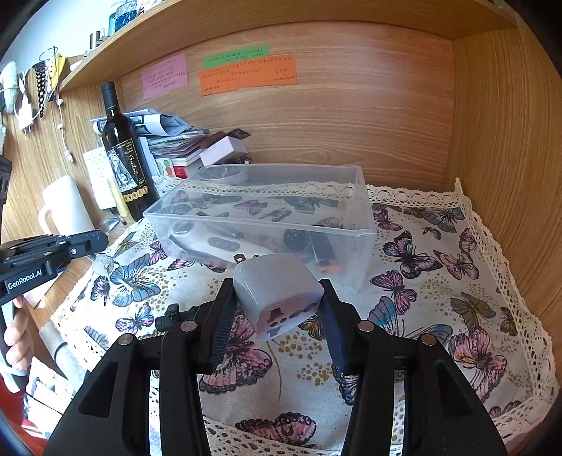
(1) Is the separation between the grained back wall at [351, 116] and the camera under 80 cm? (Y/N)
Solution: Y
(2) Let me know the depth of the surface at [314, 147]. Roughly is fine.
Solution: 40 cm
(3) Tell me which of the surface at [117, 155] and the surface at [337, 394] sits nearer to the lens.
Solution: the surface at [337, 394]
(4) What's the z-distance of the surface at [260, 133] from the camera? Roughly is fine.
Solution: 41 cm
